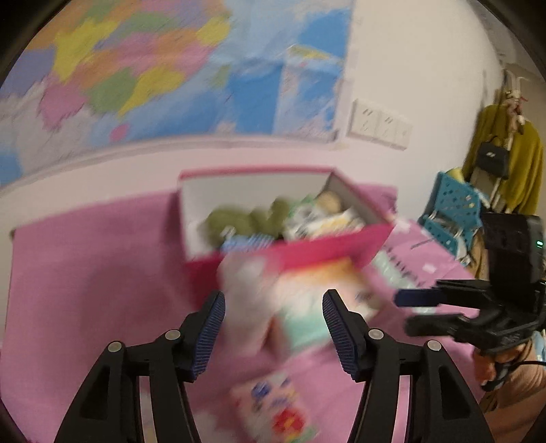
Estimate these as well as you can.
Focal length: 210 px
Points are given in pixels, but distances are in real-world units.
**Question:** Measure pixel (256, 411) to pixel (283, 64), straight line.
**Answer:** approximately 472 millimeters

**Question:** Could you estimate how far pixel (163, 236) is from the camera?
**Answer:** approximately 323 millimeters

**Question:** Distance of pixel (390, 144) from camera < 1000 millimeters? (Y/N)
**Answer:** Y

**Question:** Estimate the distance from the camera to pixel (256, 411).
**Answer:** approximately 133 millimeters

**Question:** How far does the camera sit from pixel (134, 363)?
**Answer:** approximately 57 millimeters

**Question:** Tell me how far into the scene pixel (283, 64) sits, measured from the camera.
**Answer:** approximately 274 millimeters

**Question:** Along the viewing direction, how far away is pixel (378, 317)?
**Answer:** approximately 255 millimeters

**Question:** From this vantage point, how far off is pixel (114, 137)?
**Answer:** approximately 242 millimeters

